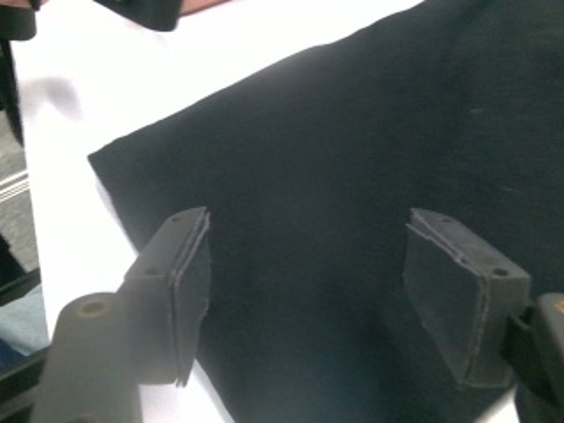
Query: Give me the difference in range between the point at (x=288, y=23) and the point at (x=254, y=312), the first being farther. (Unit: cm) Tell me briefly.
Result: The point at (x=288, y=23) is farther from the camera than the point at (x=254, y=312) by 12.6 centimeters.
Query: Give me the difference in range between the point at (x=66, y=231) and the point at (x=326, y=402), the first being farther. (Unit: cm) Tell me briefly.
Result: The point at (x=66, y=231) is farther from the camera than the point at (x=326, y=402) by 5.5 centimeters.
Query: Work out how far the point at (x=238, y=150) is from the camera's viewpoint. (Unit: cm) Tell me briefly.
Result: The range from the camera to the point at (x=238, y=150) is 20.7 centimeters.
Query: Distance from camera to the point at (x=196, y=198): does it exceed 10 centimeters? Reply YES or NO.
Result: YES
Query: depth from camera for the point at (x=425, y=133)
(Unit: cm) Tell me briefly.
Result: The point at (x=425, y=133) is at a depth of 20.1 centimeters.
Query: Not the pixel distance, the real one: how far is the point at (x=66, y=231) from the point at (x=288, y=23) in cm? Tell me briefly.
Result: The straight-line distance between the point at (x=66, y=231) and the point at (x=288, y=23) is 20.6 centimeters.
